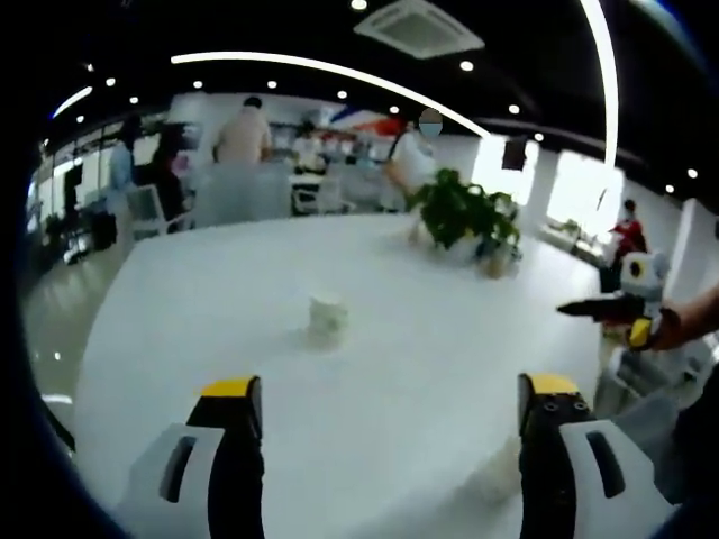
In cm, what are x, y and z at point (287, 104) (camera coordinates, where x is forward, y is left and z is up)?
(367.4, 200.8, 351.8)

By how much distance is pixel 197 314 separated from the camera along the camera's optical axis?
340 millimetres

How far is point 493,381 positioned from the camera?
1.084ft

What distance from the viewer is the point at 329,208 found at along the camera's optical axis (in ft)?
7.560

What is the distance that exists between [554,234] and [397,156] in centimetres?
253.0

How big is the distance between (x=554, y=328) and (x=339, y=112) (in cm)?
556.7

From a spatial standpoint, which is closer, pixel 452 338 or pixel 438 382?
pixel 438 382

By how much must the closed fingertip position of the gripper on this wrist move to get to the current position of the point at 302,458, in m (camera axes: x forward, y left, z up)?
(0.064, 0.084, -0.142)

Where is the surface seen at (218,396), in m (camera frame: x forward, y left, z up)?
(0.073, 0.070, -0.051)

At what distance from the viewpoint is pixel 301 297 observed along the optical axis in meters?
0.467

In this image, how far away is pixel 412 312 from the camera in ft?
1.585

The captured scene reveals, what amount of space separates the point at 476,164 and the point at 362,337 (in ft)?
18.172

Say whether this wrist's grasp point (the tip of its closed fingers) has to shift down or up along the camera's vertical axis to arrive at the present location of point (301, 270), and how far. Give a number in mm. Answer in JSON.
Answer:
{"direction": "up", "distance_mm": 67}

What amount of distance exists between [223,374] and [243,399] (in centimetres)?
25.9

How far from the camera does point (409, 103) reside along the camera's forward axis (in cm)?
477.4

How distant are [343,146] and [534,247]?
4648 mm

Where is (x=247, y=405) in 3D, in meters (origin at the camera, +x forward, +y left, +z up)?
(0.073, 0.054, -0.051)

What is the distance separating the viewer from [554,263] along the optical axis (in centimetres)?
109.7

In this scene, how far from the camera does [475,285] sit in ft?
2.136

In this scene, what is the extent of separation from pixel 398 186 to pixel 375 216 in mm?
356

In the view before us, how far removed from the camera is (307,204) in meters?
2.356

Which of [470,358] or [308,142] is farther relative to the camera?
[308,142]

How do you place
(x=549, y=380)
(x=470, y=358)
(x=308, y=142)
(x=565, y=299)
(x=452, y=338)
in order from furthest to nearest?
(x=308, y=142), (x=565, y=299), (x=452, y=338), (x=470, y=358), (x=549, y=380)

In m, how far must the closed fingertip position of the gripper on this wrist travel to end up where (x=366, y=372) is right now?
0.218

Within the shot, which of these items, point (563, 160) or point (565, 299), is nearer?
point (565, 299)

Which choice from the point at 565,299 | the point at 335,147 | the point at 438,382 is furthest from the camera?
the point at 335,147

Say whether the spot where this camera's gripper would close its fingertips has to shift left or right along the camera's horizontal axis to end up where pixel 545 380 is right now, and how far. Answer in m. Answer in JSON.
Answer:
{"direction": "right", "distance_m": 0.073}
